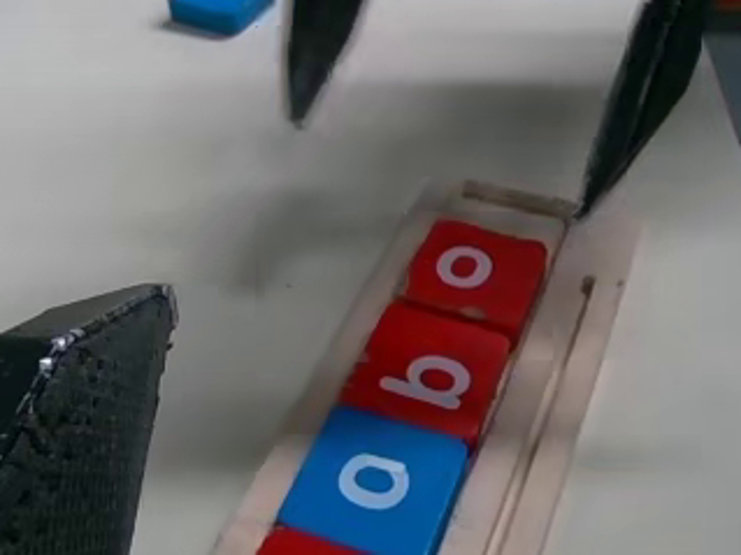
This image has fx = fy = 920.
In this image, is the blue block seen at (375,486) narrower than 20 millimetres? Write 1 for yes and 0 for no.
0
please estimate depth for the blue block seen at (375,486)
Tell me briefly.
Looks like 186 millimetres.
